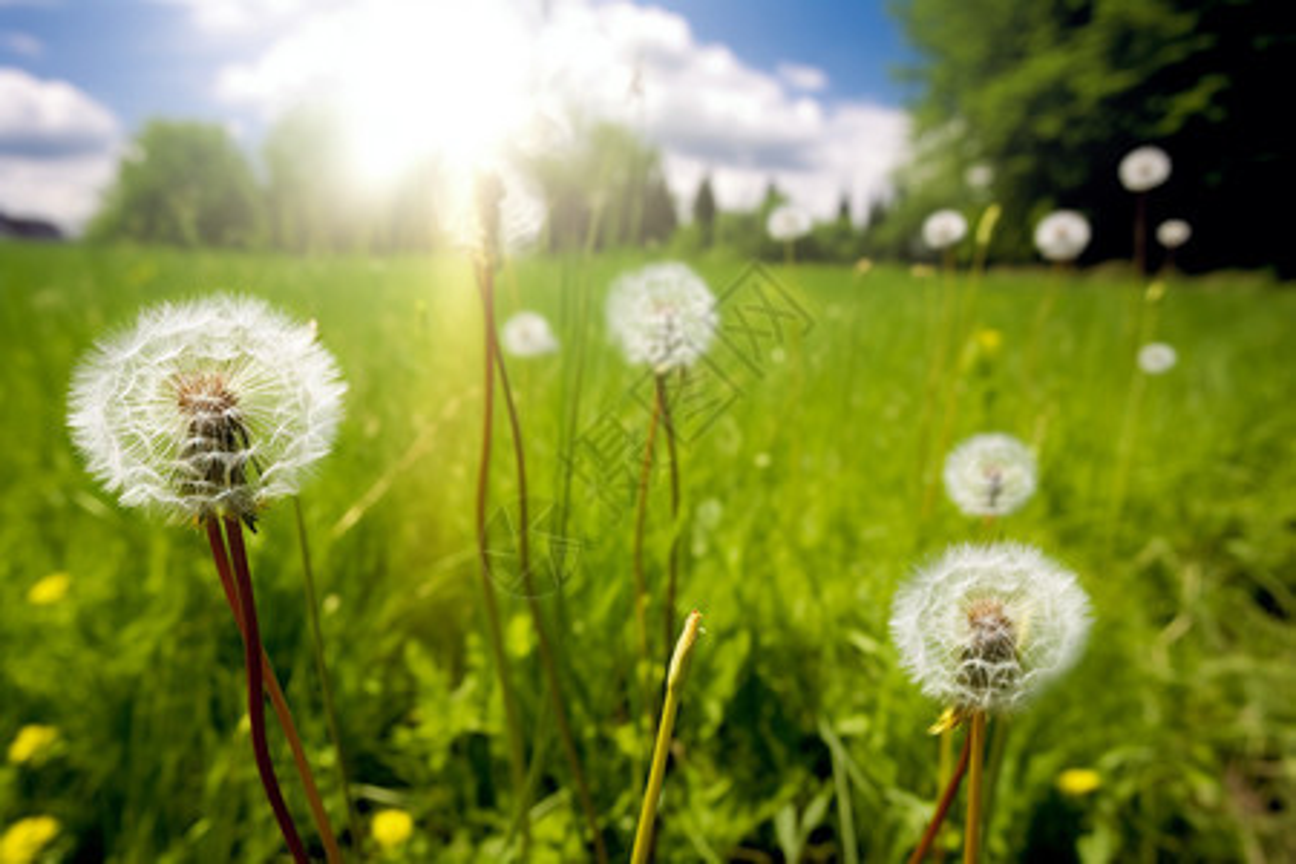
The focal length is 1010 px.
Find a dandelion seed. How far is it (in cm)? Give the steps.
Location: (205, 407)
Edge pixels: (73, 427), (344, 390)
Size in pixels = sqrt((344 - 73)^2 + (427 - 390)^2) = 274 px
Physical size: about 4.8 cm
Distance = focal length * physical size / size in pixels = 1010 * 4.8 / 274 = 17.7 cm
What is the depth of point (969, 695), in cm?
18.3
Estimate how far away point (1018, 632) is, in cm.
18.8
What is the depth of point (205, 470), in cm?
16.5
